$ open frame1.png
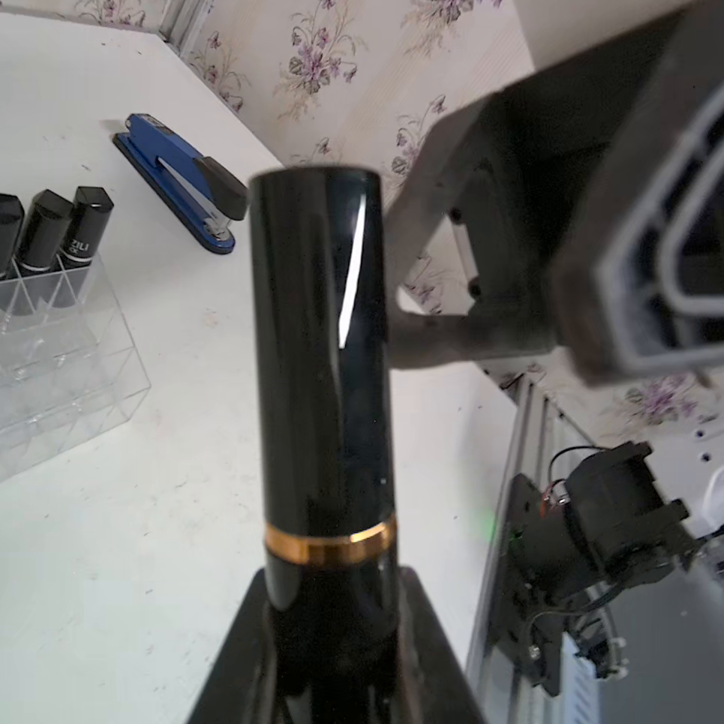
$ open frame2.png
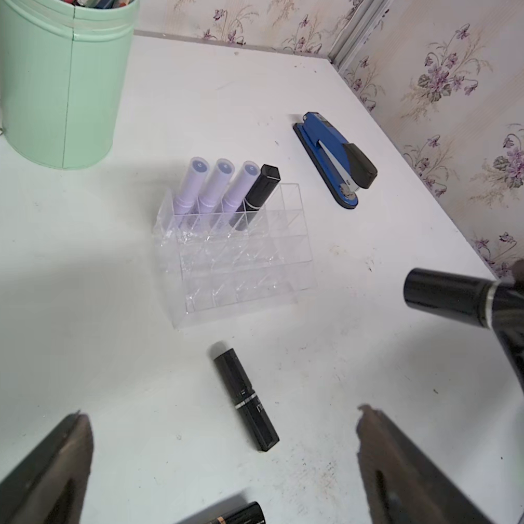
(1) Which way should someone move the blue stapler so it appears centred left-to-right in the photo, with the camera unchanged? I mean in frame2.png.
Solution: left
